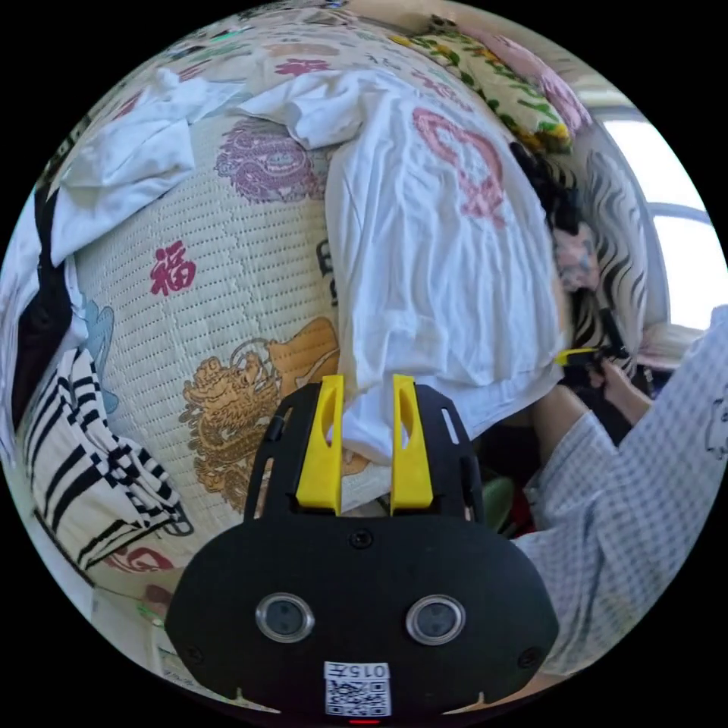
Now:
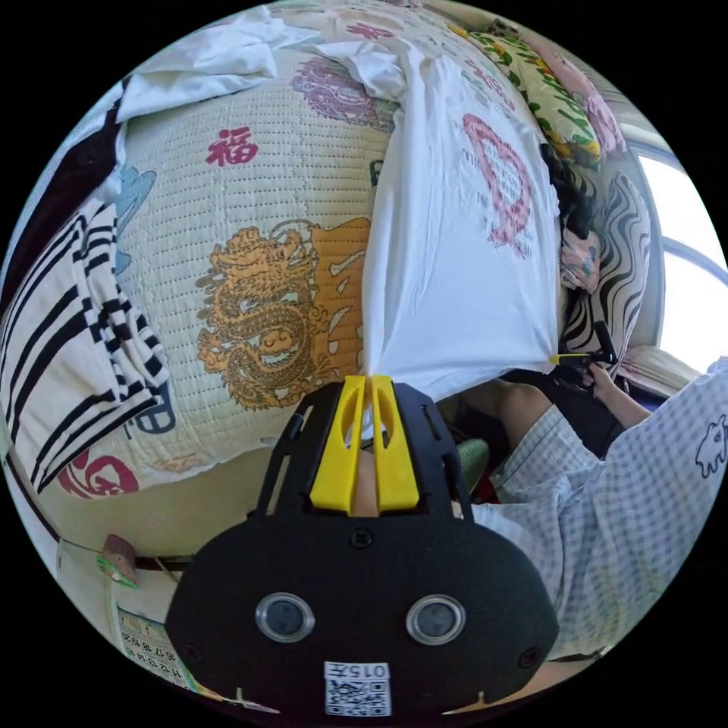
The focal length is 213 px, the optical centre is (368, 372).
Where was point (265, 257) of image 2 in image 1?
[232, 386]
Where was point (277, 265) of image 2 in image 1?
[244, 392]
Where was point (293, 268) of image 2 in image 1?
[259, 393]
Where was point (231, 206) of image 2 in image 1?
[187, 339]
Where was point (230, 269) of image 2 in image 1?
[204, 402]
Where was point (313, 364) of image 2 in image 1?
hidden
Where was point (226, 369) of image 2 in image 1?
[224, 489]
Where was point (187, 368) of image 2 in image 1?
[192, 489]
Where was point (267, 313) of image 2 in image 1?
[246, 439]
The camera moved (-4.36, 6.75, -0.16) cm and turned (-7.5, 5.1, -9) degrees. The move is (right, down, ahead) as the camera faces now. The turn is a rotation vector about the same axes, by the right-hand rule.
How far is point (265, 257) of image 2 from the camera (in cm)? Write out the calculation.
In image 1: (232, 386)
Lens distortion: too large to triangulate
Depth ≈ 14.9 cm
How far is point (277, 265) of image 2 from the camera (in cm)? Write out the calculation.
In image 1: (244, 392)
Lens distortion: too large to triangulate
Depth ≈ 15.5 cm
